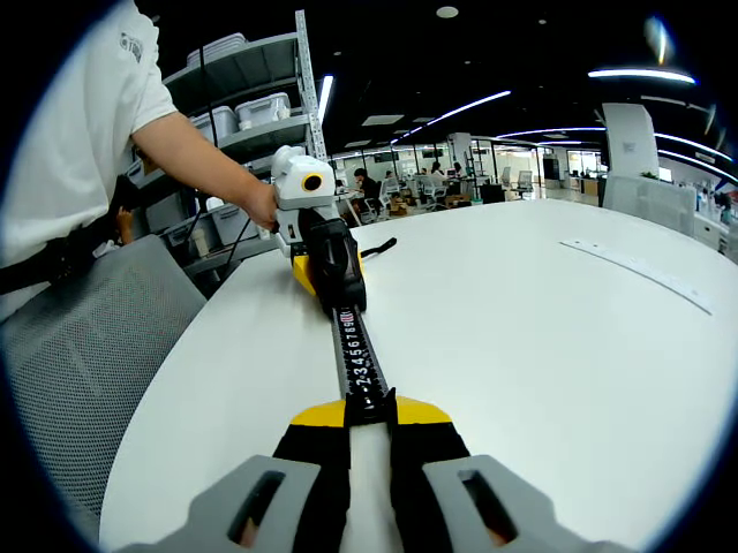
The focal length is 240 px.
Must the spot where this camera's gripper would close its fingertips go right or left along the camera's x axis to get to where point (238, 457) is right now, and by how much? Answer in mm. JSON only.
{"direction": "left", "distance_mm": 79}

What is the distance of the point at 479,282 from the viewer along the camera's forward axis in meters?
0.24

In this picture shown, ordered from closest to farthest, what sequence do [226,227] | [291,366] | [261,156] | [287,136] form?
[291,366]
[287,136]
[226,227]
[261,156]

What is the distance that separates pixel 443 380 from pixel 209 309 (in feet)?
1.13

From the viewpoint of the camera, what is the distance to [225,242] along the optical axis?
1.25 m

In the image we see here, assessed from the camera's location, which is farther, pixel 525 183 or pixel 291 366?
pixel 525 183

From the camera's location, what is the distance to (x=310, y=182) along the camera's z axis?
0.895 feet

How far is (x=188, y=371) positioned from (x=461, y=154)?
6249 millimetres

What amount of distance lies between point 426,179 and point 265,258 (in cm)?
503.8

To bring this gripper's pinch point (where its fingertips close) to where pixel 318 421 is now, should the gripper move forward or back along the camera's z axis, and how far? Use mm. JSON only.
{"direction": "back", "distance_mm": 41}

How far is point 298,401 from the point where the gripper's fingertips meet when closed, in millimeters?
54

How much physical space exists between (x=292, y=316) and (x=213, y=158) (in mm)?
271

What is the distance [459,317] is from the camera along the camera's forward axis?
191 mm

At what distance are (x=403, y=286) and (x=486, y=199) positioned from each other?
4.60 m

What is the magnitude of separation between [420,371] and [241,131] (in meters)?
1.17

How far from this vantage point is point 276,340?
0.21m

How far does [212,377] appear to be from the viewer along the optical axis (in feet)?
0.54

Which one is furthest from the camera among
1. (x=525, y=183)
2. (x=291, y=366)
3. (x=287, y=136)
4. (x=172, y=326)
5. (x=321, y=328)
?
(x=525, y=183)

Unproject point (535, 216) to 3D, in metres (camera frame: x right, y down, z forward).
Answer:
(0.415, -0.177, 0.506)

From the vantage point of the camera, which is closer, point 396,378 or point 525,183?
point 396,378

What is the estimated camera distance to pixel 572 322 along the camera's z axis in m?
0.15

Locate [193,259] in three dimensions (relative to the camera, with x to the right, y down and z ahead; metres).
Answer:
(-0.991, -0.139, 1.072)

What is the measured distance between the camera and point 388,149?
517.6 centimetres

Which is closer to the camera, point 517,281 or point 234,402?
point 234,402

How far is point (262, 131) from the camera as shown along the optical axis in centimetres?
84.5

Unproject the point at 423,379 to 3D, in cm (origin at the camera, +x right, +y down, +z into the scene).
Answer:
(3.1, 5.7, 13.8)

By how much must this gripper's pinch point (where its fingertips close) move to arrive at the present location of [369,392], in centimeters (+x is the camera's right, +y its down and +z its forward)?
(-0.6, -0.5, -0.4)
